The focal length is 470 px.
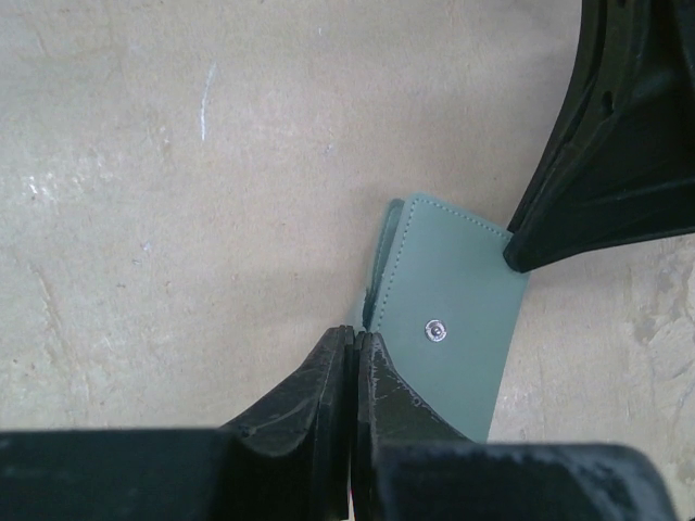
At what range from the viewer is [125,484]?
32mm

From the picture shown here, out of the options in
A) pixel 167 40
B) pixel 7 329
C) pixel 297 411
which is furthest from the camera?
pixel 167 40

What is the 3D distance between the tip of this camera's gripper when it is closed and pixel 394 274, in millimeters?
46

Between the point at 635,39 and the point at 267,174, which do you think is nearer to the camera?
the point at 635,39

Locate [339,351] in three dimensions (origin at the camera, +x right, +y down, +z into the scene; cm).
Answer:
(-0.2, 2.3, 11.8)

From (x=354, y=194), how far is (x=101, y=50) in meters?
0.126

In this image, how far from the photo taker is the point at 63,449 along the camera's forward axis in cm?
3.4

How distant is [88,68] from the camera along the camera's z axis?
0.208m

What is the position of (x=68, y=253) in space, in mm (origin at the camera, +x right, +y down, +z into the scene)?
(-114, -3, 199)

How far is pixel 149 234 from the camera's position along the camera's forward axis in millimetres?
205

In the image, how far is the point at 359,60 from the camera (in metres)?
0.230

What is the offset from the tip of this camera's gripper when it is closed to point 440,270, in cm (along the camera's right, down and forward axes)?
(3.5, -2.1, 4.2)

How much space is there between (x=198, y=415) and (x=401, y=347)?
3.59 inches

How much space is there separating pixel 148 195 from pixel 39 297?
0.059 metres

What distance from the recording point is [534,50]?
249mm

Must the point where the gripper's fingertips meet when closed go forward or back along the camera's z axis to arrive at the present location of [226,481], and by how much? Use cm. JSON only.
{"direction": "back", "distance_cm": 11.2}

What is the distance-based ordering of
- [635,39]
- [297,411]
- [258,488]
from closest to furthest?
1. [258,488]
2. [297,411]
3. [635,39]

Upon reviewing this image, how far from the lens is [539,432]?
0.228 m

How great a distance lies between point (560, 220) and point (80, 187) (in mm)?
197

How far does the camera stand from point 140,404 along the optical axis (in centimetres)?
19.8

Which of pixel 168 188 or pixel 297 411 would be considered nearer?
pixel 297 411

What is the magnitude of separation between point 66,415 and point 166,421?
0.038 m

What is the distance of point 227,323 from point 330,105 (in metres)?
0.112

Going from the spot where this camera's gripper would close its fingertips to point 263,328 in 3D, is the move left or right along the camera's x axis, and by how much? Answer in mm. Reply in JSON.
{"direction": "left", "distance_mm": 40}

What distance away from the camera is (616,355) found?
0.785 ft

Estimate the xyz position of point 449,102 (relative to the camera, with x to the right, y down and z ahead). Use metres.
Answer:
(0.052, -0.081, 0.236)

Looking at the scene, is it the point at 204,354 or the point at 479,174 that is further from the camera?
the point at 479,174
